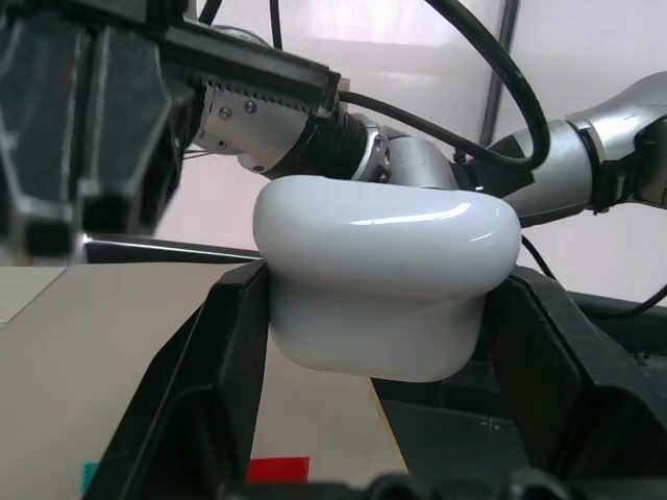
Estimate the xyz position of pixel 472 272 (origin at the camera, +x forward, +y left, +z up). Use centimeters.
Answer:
(7.8, -2.7, -0.4)

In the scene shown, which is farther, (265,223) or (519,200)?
(519,200)

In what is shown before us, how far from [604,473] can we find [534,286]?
0.03 metres

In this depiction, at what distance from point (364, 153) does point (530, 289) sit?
171 millimetres

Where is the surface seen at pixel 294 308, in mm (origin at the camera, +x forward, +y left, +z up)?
(94, 9, -13)

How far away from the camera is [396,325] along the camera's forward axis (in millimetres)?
92

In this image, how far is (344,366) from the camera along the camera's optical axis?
0.10 meters

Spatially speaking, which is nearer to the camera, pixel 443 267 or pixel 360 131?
pixel 443 267

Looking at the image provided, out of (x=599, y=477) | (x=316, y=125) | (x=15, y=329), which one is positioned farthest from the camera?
(x=15, y=329)

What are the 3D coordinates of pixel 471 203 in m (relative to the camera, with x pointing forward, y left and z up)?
(0.081, -0.027, 0.010)

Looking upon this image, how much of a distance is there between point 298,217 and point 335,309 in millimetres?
24

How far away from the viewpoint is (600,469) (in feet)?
0.21

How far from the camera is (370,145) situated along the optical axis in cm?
23.9

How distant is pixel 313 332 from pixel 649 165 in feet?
0.85

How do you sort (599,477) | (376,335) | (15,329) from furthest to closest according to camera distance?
(15,329) > (376,335) > (599,477)

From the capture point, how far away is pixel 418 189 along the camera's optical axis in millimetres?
86

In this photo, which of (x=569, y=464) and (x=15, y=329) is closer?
(x=569, y=464)

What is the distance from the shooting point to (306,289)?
0.09 m

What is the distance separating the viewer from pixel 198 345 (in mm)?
68

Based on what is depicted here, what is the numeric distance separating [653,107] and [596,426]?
0.27m

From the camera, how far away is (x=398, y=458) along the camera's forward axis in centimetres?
33.4

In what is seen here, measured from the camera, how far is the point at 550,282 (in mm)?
83

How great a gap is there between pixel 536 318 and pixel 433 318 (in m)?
0.02
